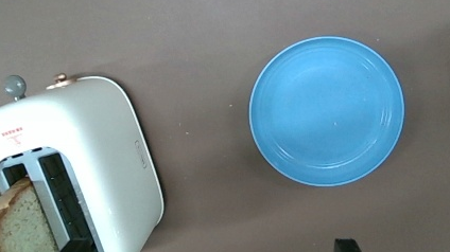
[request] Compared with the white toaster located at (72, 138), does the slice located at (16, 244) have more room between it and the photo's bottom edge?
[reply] no
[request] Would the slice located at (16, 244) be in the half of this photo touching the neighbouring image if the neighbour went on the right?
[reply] no
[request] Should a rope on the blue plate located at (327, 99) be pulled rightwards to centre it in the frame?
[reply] no
